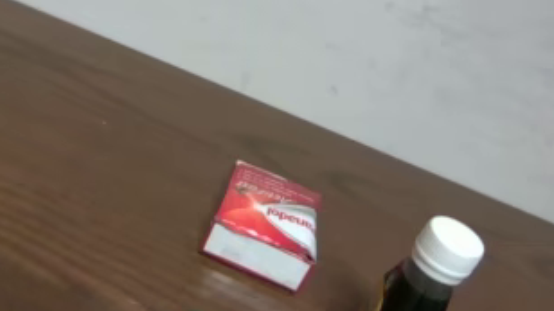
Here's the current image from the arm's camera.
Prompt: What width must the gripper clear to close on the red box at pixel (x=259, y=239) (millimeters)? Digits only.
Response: 65

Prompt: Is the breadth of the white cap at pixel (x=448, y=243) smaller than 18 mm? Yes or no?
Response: no

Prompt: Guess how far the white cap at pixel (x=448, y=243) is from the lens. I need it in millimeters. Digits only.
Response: 277

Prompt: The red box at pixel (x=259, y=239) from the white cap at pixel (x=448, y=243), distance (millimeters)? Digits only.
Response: 122

